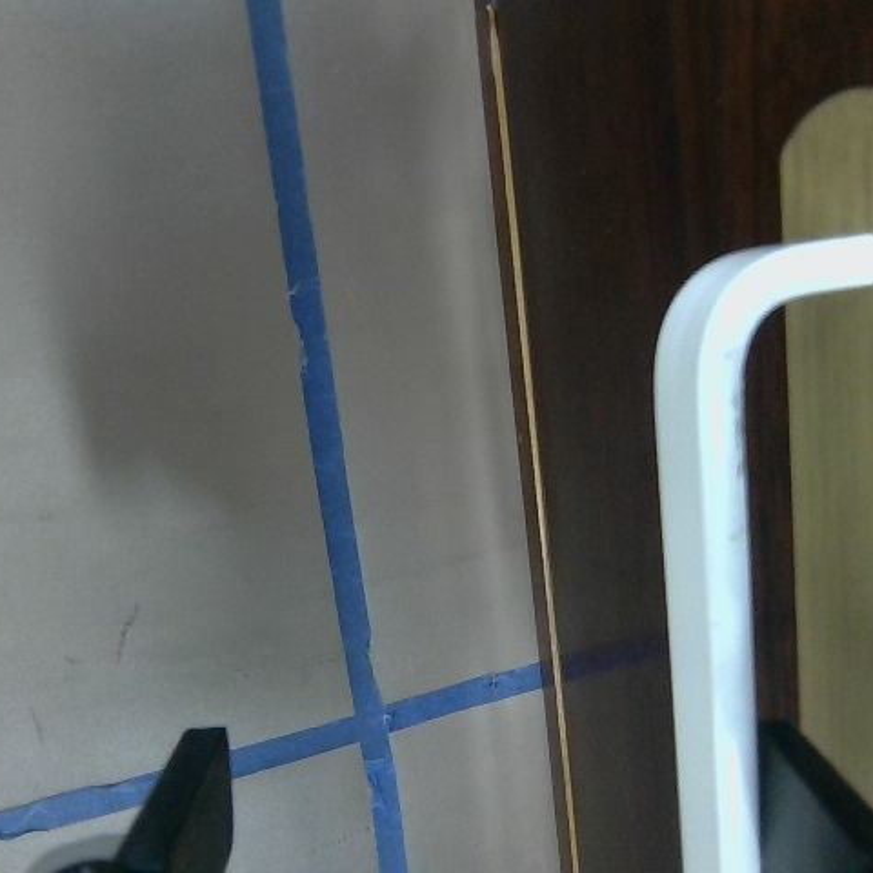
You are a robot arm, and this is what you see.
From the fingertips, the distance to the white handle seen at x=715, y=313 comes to 90 mm.
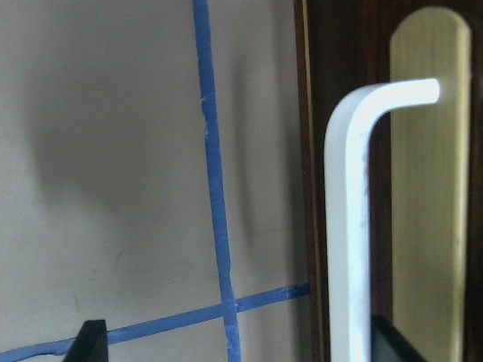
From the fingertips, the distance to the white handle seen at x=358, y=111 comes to 93 mm.
